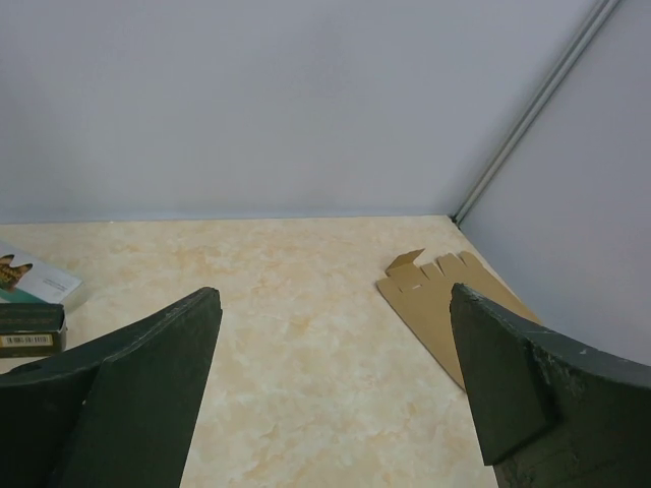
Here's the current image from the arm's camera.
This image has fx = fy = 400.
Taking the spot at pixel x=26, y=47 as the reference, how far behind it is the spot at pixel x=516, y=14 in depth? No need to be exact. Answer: Approximately 26 cm
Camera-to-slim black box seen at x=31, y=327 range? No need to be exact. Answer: Approximately 43 cm
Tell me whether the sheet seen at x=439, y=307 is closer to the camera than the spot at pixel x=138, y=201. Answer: No
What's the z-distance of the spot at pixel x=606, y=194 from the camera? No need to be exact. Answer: Approximately 79 cm
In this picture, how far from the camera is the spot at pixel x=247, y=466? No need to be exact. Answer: Approximately 45 cm
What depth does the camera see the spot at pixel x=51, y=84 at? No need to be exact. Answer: Approximately 49 cm
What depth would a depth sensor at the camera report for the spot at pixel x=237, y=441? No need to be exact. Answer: Approximately 47 cm
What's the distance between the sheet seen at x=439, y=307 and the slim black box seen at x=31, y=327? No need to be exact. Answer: Approximately 64 cm
